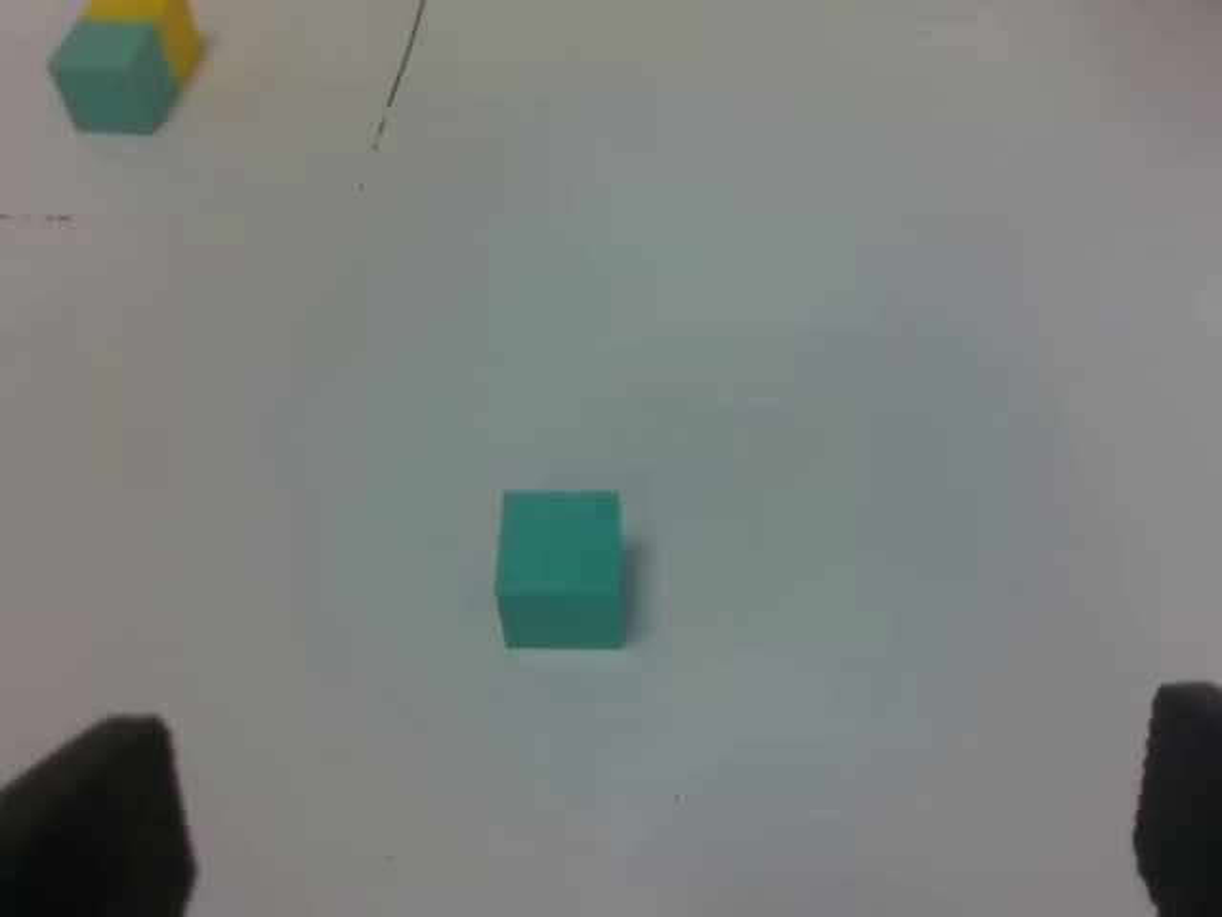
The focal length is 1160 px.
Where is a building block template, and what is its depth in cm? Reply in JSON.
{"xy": [125, 67], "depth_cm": 54.0}
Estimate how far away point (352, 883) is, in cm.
34.6
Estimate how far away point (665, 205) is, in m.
0.544
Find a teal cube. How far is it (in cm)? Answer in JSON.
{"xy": [560, 568], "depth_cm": 37.8}
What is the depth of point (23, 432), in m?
0.452
